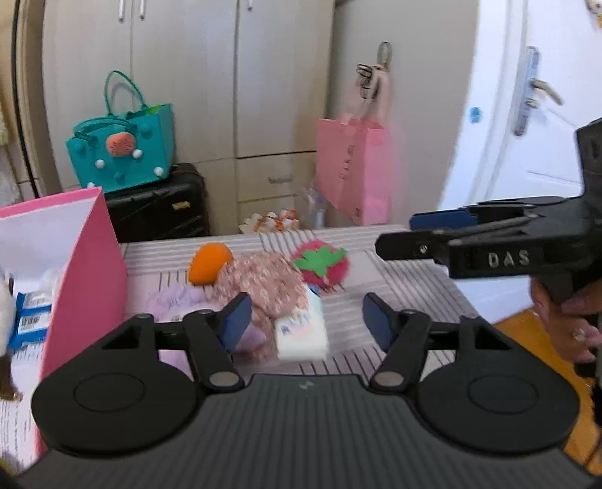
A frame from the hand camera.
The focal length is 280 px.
What distance separates the spot at 425,56 from the spot at 378,219? I need it in millimeters.
=> 437
Can you tell me whether the spot at 110,263 or the spot at 256,125 is closer to the camera?
=> spot at 110,263
Quick sanity check: the spot at 400,135 more than 1000 mm out from the camera?
=> No
The spot at 378,219 and the spot at 331,216: which of them is farther from the lens?
=> spot at 331,216
